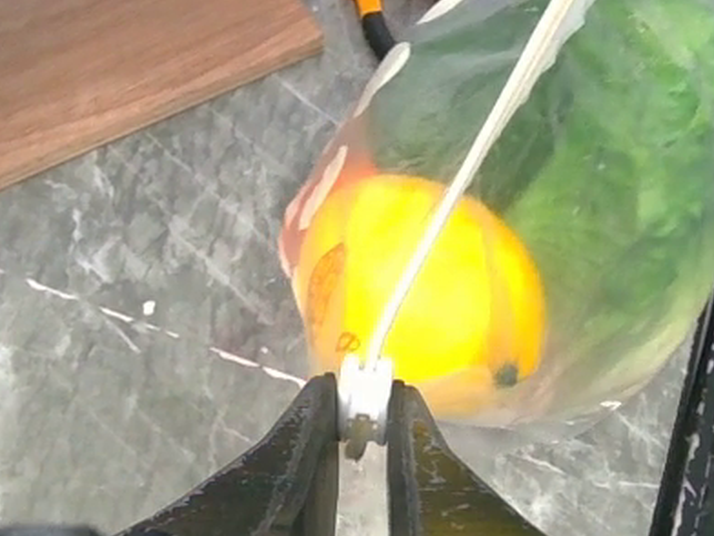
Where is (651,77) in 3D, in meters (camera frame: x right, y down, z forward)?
(0.078, -0.050, 0.205)

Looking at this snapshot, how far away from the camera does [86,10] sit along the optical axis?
450mm

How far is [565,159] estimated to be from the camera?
0.660ft

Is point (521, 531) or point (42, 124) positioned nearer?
point (521, 531)

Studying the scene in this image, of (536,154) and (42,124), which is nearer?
(536,154)

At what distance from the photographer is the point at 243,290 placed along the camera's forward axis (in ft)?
1.279

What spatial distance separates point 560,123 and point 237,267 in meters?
0.227

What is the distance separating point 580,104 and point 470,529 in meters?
0.149

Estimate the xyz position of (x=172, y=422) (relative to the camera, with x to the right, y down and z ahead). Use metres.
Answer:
(-0.084, 0.071, 0.362)

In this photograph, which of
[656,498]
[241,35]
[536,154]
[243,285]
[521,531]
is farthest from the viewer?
[241,35]

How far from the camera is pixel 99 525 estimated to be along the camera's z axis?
0.342 m

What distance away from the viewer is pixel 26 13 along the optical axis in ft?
1.471

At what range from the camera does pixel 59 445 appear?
0.358 meters

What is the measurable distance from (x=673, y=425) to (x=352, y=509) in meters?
0.154

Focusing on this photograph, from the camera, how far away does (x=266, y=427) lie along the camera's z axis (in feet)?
1.182

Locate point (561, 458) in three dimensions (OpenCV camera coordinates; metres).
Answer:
(0.094, 0.087, 0.352)

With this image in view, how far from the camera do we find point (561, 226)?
20.1cm

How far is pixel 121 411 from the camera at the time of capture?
1.195ft

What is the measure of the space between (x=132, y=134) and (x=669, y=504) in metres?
0.327

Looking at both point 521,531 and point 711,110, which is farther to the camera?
point 711,110

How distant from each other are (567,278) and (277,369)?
0.198 metres

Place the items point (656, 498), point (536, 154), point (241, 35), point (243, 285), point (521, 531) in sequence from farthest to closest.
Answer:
point (241, 35)
point (243, 285)
point (656, 498)
point (536, 154)
point (521, 531)

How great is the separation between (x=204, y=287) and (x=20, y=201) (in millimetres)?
109
